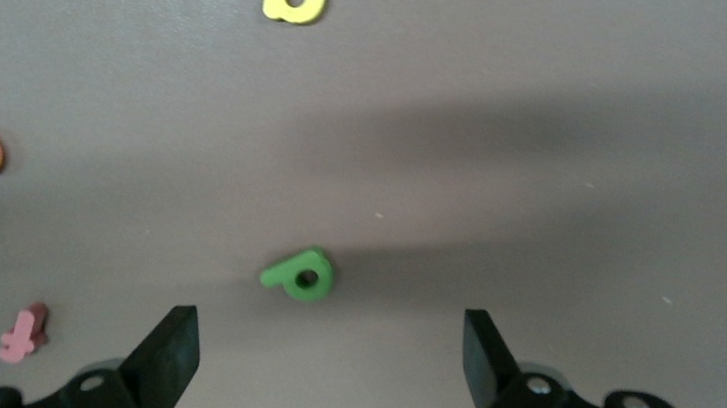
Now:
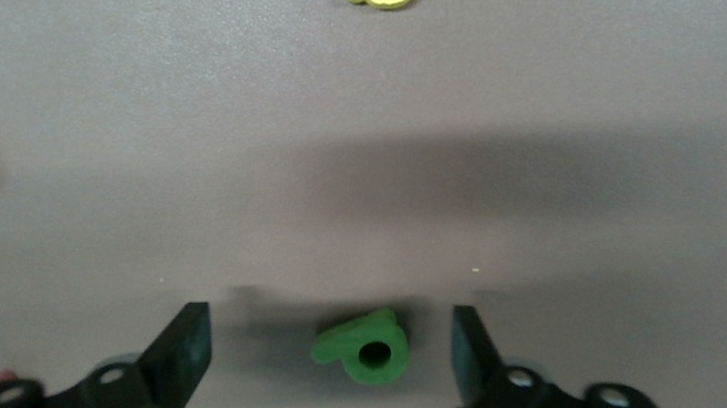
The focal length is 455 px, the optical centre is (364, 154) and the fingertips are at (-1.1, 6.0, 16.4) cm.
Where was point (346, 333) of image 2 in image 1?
[285, 263]
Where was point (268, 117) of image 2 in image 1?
[218, 107]
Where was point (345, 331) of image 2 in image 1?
[285, 262]
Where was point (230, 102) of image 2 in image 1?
[189, 97]
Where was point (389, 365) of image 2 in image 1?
[318, 286]
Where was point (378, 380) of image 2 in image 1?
[310, 297]
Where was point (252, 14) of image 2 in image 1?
[200, 31]
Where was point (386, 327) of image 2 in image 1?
[314, 258]
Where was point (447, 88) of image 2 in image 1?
[351, 81]
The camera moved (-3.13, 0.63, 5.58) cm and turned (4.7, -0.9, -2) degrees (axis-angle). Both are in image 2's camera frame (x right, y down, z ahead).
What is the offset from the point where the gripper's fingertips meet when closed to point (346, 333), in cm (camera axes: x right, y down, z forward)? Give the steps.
Same point in image 1: (285, 263)
Lens distortion: small
Without the rotation = (285, 263) rotated by (-4.7, 0.9, 2) degrees = (286, 300)
Disparity in x = 286 - 346 = -60 px
Pixels from centre = 286 - 364 = -78 px
Depth = (focal length * move right - pixels from centre * move ahead) / disparity = (455 * (-3.13) - (-78) * 5.58) / (-60) = (-1424.15 - (-435.24)) / (-60) = -988.91 / (-60) = 16.5 cm
Right of the camera = (x - centre x) * depth / focal length = (346 - 364) * 16.5 / 455 = -0.7 cm
Down from the camera = (y - centre y) * depth / focal length = (333 - 154) * 16.5 / 455 = 6.5 cm
From the fingertips = (right, down, depth) - fingertips = (-0.7, 6.5, 16.5) - (-1.1, 6.0, 16.4) = (0.4, 0.5, 0.1) cm
Between the fingers? yes
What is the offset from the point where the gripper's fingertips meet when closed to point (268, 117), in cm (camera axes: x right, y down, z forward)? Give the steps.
Same point in image 1: (218, 107)
Lens distortion: small
Without the rotation = (218, 107) rotated by (-4.7, 0.9, 2) degrees = (228, 140)
Disparity in x = 228 - 268 = -40 px
Pixels from centre = 228 - 364 = -136 px
Depth = (focal length * move right - pixels from centre * move ahead) / disparity = (455 * (-3.13) - (-136) * 5.58) / (-40) = (-1424.15 - (-758.88)) / (-40) = -665.27 / (-40) = 16.6 cm
Right of the camera = (x - centre x) * depth / focal length = (268 - 364) * 16.6 / 455 = -3.5 cm
Down from the camera = (y - centre y) * depth / focal length = (117 - 154) * 16.6 / 455 = -1.3 cm
From the fingertips = (right, down, depth) - fingertips = (-3.5, -1.3, 16.6) - (-1.1, 6.0, 16.4) = (-2.4, -7.3, 0.2) cm
Between the fingers? no
